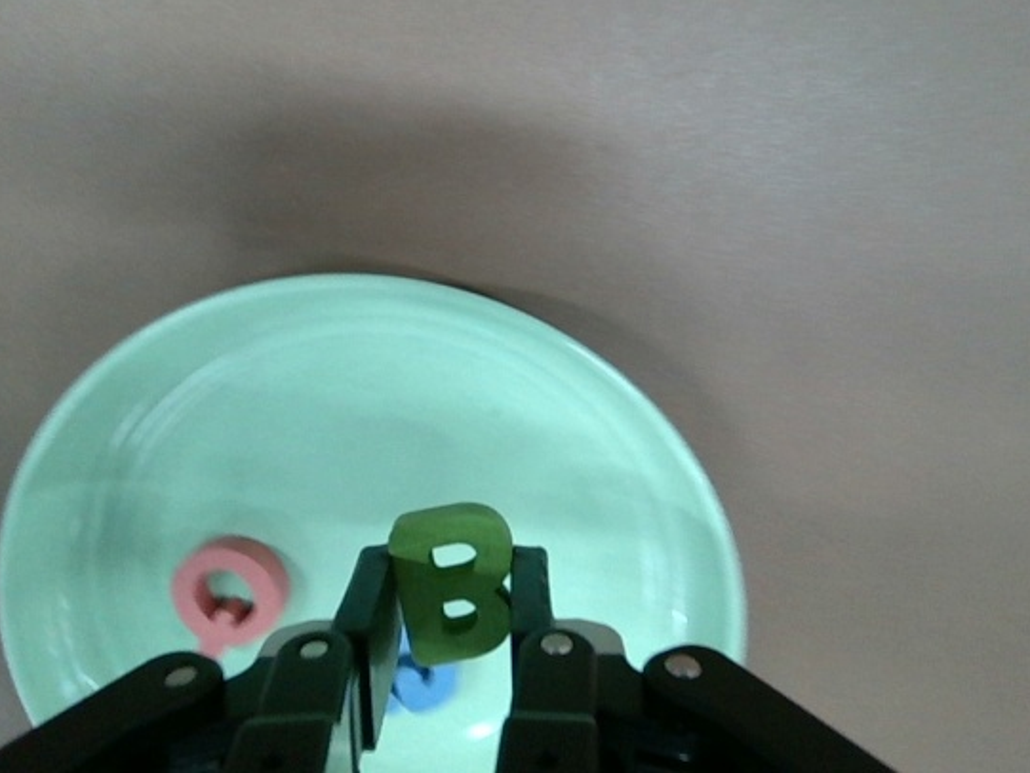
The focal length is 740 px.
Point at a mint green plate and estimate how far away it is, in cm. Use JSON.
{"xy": [292, 412], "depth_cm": 20.4}
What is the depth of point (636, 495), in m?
0.201
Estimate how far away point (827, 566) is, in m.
0.213
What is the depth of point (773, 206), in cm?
19.1
